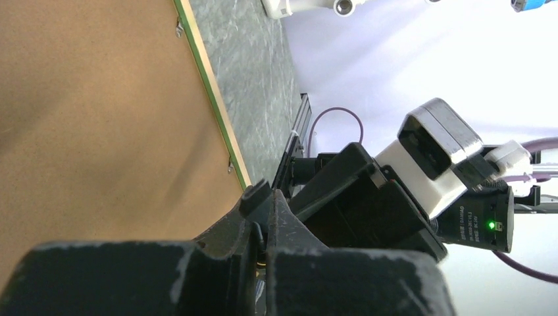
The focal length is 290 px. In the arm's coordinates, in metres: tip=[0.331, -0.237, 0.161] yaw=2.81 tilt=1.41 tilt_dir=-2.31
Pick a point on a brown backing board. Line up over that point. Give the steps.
Brown backing board: pixel (115, 174)
Spot straight below the gripper: (87, 199)
Offset right in the image ≈ 0.019 m
Offset up in the image ≈ 0.021 m
Image right, in the arm's axes = (cos(yaw), sin(yaw)) = (cos(2.81), sin(2.81)) = (-0.946, 0.326)
Image up, in the arm's axes = (-sin(yaw), cos(yaw)) = (-0.326, -0.946)
Move = offset right * image right + offset up * image up = 0.019 * (-0.946, 0.326) + 0.021 * (-0.326, -0.946) = (-0.025, -0.014) m
New position = tip + move = (0.331, -0.237) + (-0.025, -0.014) = (0.306, -0.251) m
Length of the move = sqrt((-0.025)^2 + (-0.014)^2) = 0.029 m
Lined up before moving (within 0.02 m)? 0.029 >= 0.02, so no
